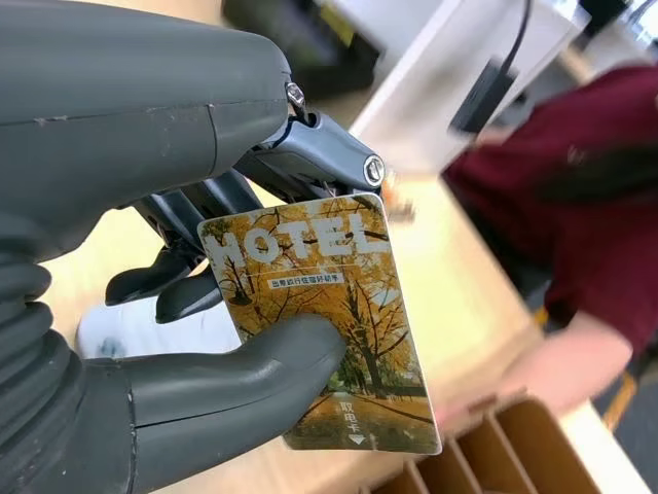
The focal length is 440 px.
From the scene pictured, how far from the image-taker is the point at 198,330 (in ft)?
0.982

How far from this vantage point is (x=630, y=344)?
1.551 feet

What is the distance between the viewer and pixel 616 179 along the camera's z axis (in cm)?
59.8

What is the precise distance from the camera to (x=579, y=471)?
226 mm

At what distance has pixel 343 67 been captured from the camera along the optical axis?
0.537 metres

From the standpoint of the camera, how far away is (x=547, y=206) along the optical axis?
26.61 inches

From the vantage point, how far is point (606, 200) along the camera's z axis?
0.612 meters

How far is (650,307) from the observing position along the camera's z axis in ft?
1.606
